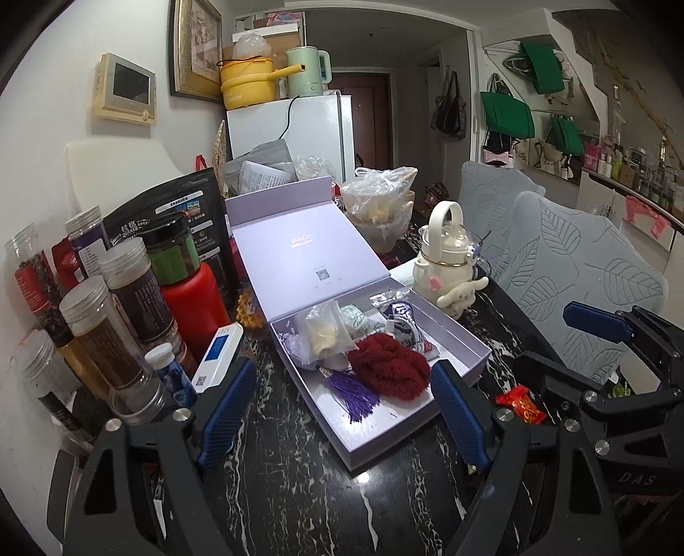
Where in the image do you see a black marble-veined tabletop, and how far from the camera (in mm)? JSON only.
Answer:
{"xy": [299, 491], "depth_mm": 220}

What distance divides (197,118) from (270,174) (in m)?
0.52

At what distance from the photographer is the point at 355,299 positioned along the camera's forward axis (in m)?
0.43

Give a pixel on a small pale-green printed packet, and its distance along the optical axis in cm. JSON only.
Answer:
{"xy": [354, 315], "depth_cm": 37.3}

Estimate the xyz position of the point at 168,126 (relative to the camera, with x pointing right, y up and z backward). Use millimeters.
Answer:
(-491, 465, -522)

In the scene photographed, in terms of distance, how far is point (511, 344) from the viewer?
0.37m

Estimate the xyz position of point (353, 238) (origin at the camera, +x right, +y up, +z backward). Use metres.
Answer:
(0.024, 0.095, -0.486)

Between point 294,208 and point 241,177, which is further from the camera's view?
point 241,177

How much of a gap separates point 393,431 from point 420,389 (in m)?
0.07

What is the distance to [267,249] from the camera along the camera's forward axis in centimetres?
44.2

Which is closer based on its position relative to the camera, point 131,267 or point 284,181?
point 131,267

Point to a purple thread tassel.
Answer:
[354,393]

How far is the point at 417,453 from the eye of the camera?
250 millimetres

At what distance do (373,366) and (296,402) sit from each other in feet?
0.37

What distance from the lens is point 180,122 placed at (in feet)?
1.92

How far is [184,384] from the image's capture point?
0.22 metres

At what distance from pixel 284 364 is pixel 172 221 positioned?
0.26m

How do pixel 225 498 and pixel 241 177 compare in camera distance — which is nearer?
pixel 225 498

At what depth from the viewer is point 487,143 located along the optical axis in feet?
5.01

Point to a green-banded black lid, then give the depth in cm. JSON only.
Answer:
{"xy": [171, 255], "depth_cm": 26.8}

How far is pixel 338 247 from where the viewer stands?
0.47 metres
